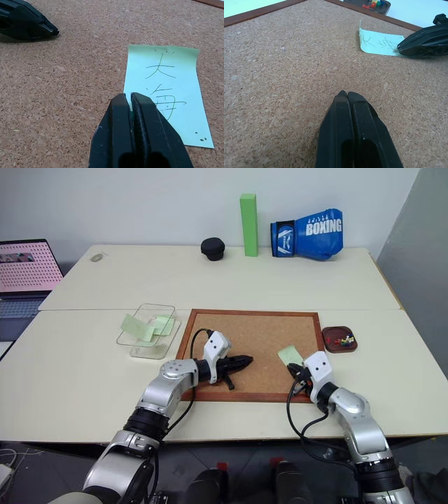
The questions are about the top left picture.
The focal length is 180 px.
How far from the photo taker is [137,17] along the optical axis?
181 mm

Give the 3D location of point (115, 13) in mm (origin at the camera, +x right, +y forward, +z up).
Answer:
(4, 185, 75)

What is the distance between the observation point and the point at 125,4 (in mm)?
201

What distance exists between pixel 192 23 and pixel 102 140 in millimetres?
163

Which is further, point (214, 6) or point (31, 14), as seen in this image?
point (214, 6)

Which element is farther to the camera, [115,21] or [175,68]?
[115,21]

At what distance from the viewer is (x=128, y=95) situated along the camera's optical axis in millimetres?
111

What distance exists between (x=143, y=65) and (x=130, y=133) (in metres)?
0.07

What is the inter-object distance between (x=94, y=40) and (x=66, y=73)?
4.4 centimetres

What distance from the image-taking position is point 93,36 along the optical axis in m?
0.16

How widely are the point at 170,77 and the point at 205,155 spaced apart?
0.178 feet

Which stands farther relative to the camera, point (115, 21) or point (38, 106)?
point (115, 21)

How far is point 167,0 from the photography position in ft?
0.69

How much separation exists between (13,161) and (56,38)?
0.10 metres

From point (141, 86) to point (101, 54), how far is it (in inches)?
1.73

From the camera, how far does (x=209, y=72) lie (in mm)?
127

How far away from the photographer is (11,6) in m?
0.13

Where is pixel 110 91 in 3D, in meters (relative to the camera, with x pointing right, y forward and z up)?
(-0.001, 0.113, -0.005)

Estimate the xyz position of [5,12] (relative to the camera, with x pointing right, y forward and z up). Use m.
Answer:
(-0.081, 0.130, 0.055)

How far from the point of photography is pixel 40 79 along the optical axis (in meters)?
0.12

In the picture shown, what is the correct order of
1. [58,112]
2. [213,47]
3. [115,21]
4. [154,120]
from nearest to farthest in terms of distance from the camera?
[154,120], [58,112], [213,47], [115,21]

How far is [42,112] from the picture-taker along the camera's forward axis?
0.333 feet

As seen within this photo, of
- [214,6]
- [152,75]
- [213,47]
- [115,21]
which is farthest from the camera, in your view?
[214,6]
